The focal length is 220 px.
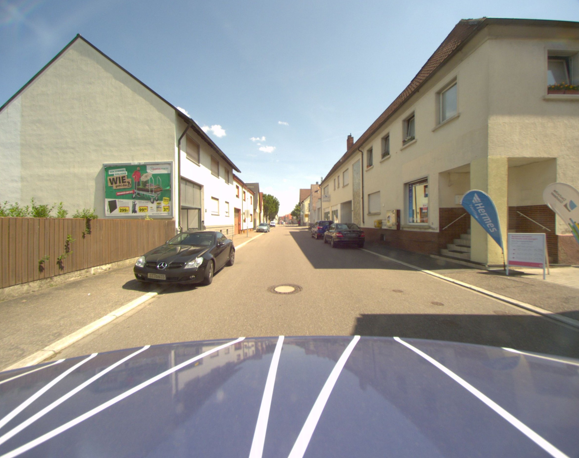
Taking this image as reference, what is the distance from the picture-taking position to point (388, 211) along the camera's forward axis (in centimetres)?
1283

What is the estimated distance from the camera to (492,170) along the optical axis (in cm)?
657

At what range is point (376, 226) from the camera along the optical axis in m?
13.6

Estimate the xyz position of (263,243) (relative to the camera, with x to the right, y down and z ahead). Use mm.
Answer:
(-2053, 1102, 17394)

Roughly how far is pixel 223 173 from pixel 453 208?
16.9 meters

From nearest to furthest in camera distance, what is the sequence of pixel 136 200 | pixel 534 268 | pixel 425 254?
pixel 534 268 → pixel 425 254 → pixel 136 200

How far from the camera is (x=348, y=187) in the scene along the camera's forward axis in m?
20.2

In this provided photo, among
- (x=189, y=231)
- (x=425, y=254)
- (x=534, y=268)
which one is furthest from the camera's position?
(x=189, y=231)

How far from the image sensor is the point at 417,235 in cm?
1005

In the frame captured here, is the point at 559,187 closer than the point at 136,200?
Yes

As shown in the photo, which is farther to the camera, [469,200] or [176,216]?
[176,216]

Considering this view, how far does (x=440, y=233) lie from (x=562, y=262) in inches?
119

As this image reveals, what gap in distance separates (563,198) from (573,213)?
19.1 inches

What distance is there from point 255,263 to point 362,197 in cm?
1097

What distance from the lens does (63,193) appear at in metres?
11.3

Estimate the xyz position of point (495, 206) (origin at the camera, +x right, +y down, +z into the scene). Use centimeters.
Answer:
(592, -65, 667)

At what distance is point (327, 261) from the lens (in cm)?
919

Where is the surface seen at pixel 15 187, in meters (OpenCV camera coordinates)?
(-14.72, -2.21, 11.42)

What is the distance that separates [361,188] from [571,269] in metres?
11.3

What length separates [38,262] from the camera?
4777 mm

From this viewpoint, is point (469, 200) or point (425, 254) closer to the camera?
point (469, 200)

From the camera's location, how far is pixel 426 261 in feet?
28.8

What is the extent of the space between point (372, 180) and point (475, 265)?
351 inches
